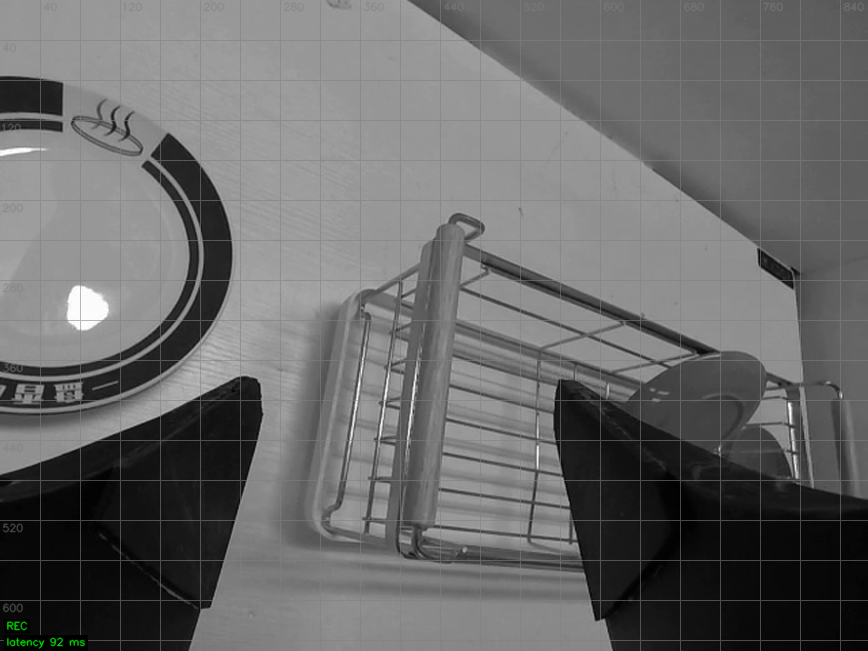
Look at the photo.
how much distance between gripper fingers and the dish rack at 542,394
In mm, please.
378 mm
